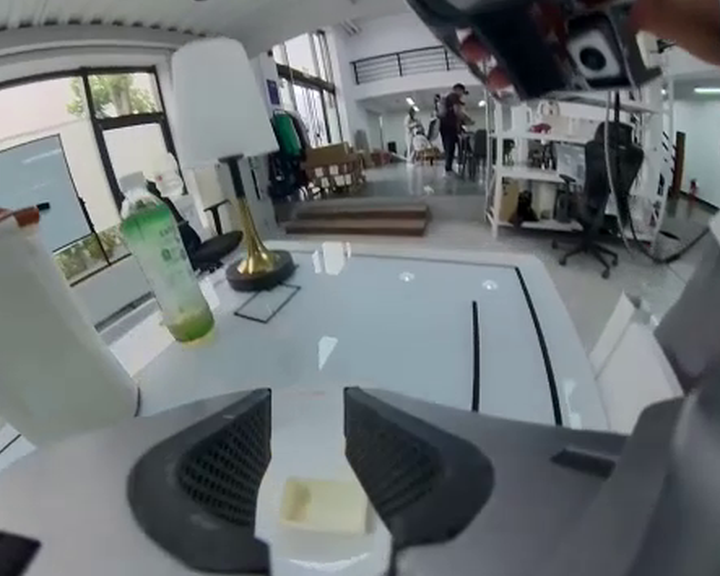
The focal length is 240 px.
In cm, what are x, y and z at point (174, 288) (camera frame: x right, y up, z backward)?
(-21.0, -0.4, -22.8)

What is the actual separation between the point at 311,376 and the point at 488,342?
19.0 cm

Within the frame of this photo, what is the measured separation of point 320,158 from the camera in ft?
11.913

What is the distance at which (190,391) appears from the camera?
0.684 feet

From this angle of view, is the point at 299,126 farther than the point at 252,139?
Yes

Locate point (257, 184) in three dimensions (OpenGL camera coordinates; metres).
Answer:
(-1.381, 1.448, -3.002)

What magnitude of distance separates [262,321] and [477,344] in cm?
26.2

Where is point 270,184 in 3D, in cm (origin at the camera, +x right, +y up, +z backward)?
(-130.6, 157.2, -331.3)

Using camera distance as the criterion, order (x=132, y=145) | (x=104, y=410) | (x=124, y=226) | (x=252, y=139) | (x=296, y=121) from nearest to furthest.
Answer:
(x=104, y=410) < (x=124, y=226) < (x=252, y=139) < (x=132, y=145) < (x=296, y=121)

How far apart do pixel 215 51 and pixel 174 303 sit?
1.135 ft

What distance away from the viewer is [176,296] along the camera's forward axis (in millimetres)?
232

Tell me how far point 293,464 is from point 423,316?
0.705 feet

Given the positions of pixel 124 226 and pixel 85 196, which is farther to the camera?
pixel 85 196

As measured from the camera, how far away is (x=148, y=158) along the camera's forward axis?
1.993 metres

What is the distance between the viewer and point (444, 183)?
379.6 cm

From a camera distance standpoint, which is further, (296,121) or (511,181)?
(296,121)

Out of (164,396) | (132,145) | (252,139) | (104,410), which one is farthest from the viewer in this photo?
(132,145)

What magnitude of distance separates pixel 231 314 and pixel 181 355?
0.311ft

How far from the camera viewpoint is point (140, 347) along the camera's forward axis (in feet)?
0.844

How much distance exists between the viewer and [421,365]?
241 millimetres

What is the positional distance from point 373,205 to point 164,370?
3.345m

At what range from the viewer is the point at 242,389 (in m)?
0.217

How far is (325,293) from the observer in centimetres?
36.4
